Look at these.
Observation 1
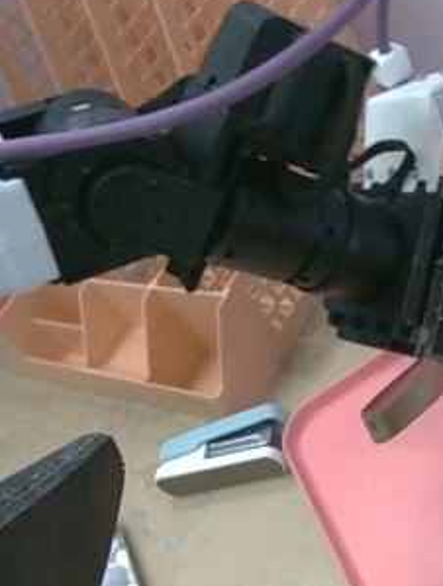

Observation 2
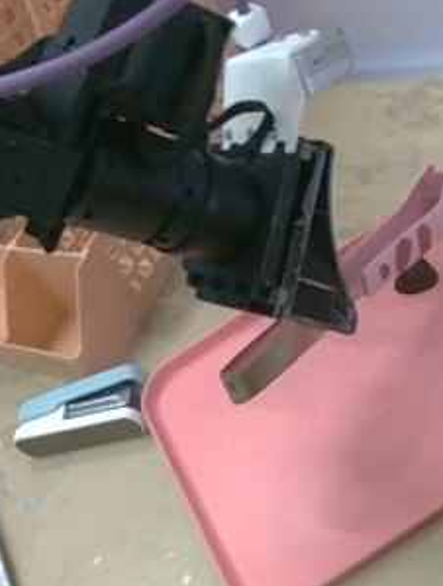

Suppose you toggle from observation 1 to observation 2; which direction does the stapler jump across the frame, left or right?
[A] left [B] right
A
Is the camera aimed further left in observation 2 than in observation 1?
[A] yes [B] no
B
